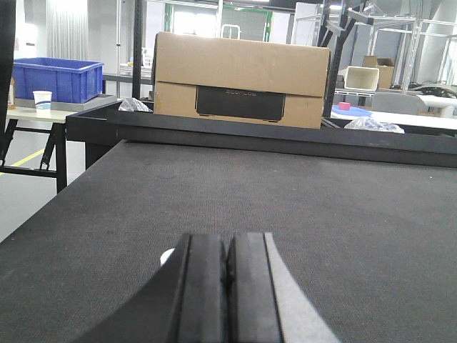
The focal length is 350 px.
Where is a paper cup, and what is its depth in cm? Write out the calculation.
Position in the image: (42, 100)
Edges: (42, 91), (42, 113)
Apparent span = 113 - 91 = 22 px
Actual span ~ 9.2 cm
Distance from the camera = focal length * actual span / apparent span = 350 * 9.2 / 22 = 146.4 cm
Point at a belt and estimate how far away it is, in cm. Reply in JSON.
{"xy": [285, 201], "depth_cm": 63.8}
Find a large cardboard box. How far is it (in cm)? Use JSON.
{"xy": [239, 79], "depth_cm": 93.3}
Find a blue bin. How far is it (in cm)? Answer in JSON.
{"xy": [58, 78], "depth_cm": 149.9}
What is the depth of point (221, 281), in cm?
8.7
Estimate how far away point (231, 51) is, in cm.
91.3
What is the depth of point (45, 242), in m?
0.443
